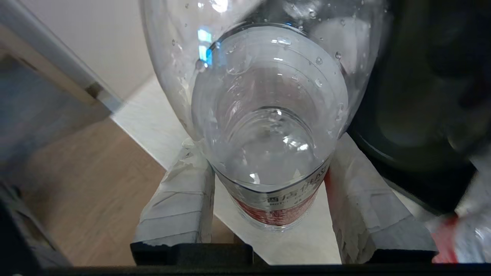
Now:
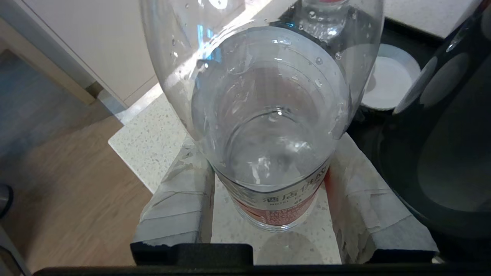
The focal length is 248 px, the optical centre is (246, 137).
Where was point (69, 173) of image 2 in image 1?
[74, 171]
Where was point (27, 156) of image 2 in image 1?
[32, 157]
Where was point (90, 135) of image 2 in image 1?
[92, 135]
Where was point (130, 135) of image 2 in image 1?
[132, 109]
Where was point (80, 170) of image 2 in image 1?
[84, 168]
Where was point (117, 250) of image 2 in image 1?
[124, 241]
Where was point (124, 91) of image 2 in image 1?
[123, 89]
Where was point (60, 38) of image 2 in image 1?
[59, 39]
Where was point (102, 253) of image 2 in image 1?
[109, 245]
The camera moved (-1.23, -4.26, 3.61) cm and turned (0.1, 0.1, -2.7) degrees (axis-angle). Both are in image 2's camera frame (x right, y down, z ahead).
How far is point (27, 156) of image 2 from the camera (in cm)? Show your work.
Same point in image 1: (32, 157)
Lens distortion: small
Without the rotation = (32, 157) rotated by (-0.1, -0.1, 2.7) degrees = (31, 147)
Parallax in y = 147 - 156 = -9 px, too small to triangulate
Depth ≈ 137.9 cm
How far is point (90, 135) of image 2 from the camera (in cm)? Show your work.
Same point in image 1: (92, 135)
Lens distortion: small
Without the rotation = (92, 135) rotated by (-0.1, -0.1, 2.7) degrees = (92, 128)
Parallax in y = 128 - 135 = -7 px, too small to triangulate
Depth ≈ 136.1 cm
